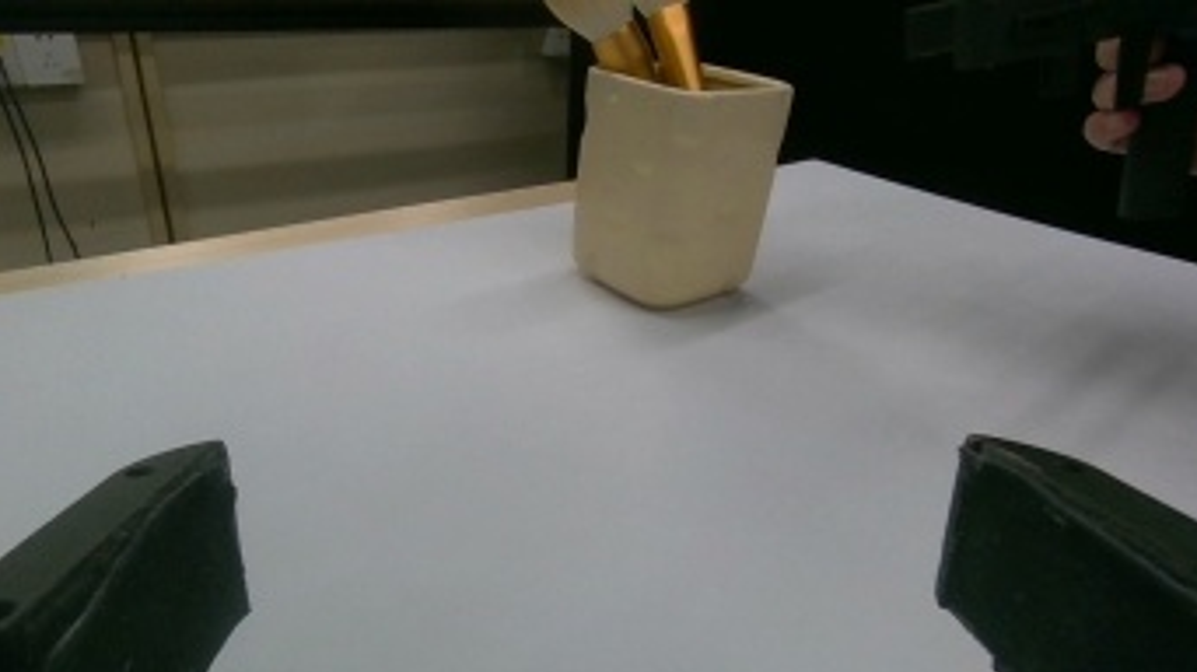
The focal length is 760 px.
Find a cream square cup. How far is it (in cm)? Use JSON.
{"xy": [677, 166], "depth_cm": 35.2}
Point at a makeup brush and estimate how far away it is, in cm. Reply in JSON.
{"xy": [614, 54], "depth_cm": 36.8}
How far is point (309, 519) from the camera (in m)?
0.245
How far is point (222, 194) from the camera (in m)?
1.455
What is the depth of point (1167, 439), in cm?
31.9
